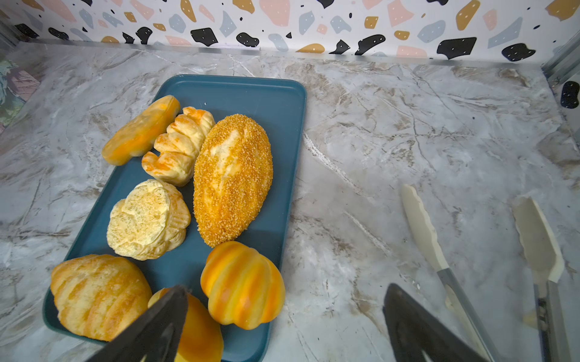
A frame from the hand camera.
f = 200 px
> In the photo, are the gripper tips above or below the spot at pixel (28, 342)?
above
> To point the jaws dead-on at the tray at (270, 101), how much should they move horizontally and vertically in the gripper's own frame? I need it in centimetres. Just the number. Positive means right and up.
(-2.1, 4.3)
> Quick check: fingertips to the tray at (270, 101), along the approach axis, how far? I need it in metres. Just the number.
0.306
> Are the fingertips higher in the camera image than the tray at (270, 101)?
no
